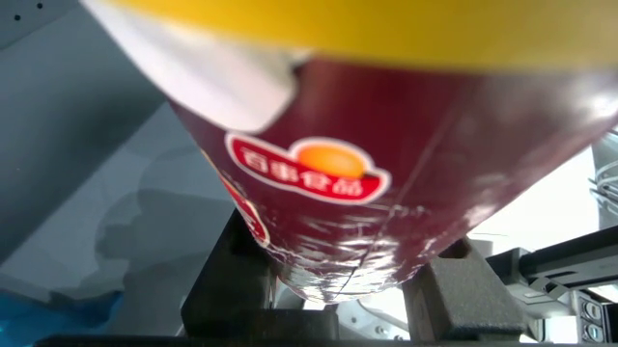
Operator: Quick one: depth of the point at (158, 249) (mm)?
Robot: about 227 mm
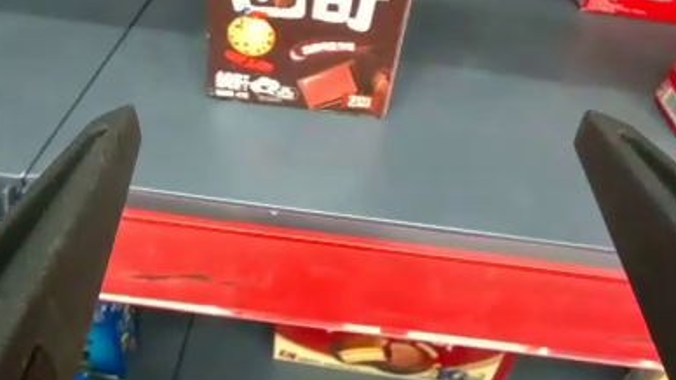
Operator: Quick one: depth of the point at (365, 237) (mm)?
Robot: about 212 mm
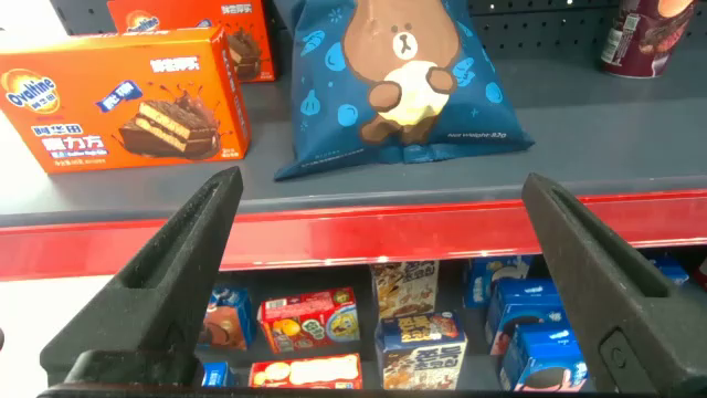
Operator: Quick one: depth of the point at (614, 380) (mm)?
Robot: about 80 mm
